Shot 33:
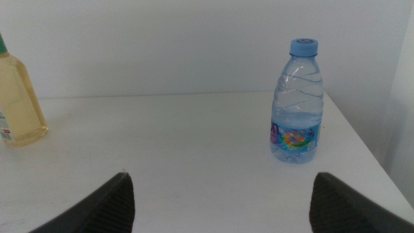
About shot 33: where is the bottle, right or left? right
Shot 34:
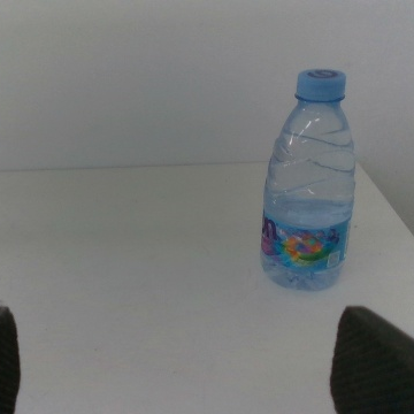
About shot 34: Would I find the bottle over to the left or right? right
